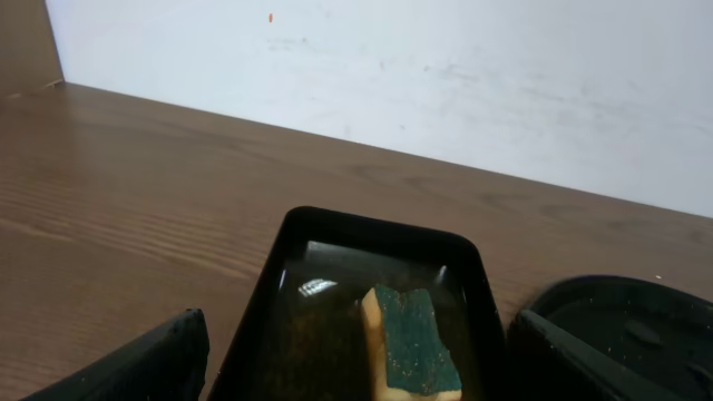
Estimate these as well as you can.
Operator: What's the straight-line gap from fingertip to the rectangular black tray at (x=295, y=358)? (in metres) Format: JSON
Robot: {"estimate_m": 0.187}
